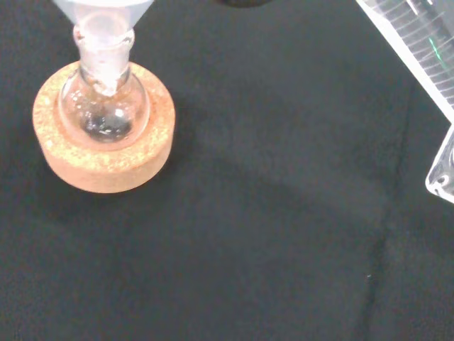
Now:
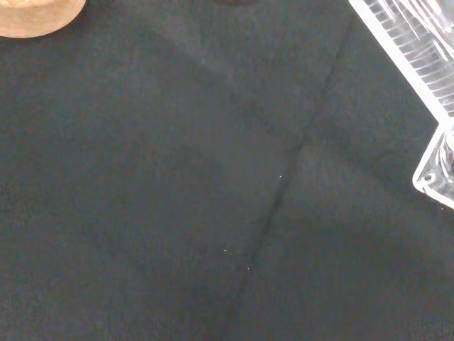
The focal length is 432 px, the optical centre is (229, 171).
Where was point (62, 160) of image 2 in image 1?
[167, 293]
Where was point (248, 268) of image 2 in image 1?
out of view
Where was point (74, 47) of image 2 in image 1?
[165, 190]
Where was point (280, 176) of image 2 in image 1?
[369, 276]
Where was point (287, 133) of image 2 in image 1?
[367, 231]
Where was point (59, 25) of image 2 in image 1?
[152, 175]
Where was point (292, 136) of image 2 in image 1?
[373, 233]
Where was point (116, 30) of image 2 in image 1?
[197, 167]
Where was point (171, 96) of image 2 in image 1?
[252, 216]
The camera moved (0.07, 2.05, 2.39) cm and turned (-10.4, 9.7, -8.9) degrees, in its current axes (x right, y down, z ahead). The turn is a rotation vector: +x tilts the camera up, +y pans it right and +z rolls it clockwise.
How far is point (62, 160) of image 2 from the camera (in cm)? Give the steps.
In image 1: (167, 293)
Lens distortion: small
Without the rotation = (167, 293) rotated by (10.4, -9.7, 8.9) degrees = (81, 198)
Parallax in y = 198 - 160 = 38 px
Pixels from centre = 198 - 171 = 27 px
Depth = (focal length * move down - pixels from centre * move ahead) / parallax = (432 * 2.05 - 27 * 2.39) / 38 = (885.6 - 64.53) / 38 = 821.07 / 38 = 21.6 cm
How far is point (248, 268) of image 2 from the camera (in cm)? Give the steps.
In image 1: out of view, so can't triangulate
Estimated depth ~ 24.5 cm
